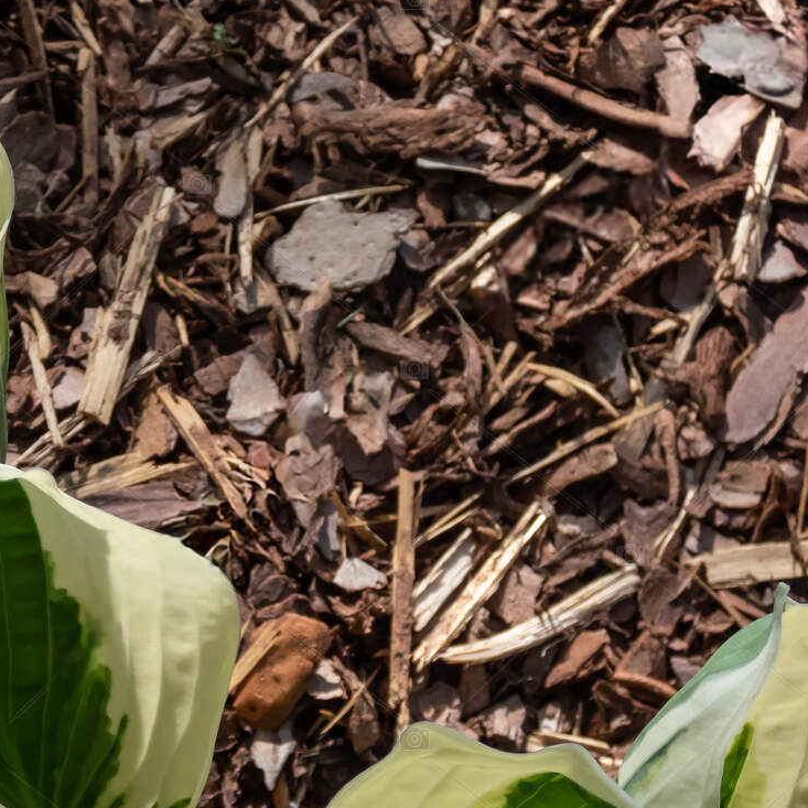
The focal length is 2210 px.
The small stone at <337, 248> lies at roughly 51.5 cm from the camera.
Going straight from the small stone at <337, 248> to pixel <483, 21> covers 7.0 cm.
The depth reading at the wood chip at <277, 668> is 48.4 cm.
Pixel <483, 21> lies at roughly 53.1 cm from the camera.
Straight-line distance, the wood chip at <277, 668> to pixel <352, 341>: 8.2 cm.
